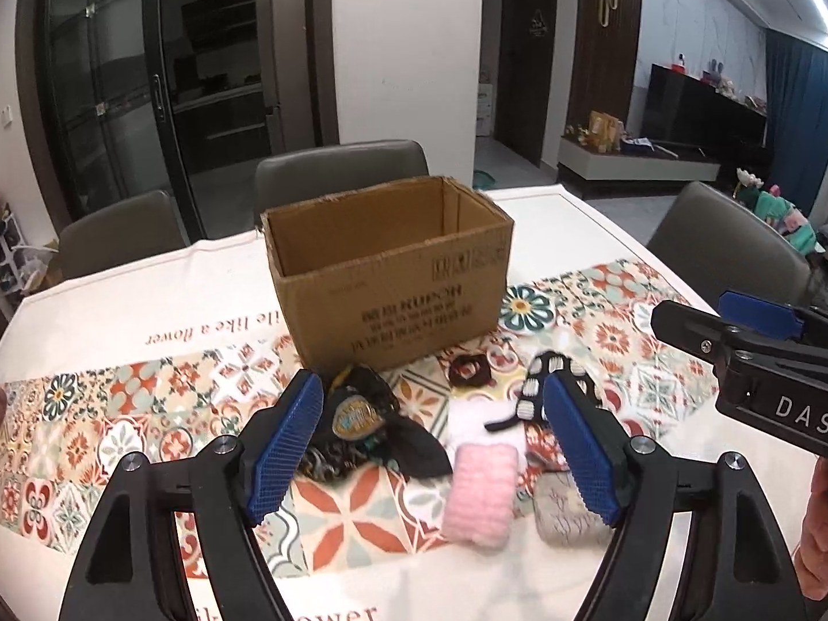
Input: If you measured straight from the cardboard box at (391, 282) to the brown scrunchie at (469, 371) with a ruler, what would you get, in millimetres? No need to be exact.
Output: 144 mm
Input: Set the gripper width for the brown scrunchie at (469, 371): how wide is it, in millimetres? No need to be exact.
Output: 47 mm
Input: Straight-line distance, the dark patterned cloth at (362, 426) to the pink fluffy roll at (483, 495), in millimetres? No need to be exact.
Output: 113 mm
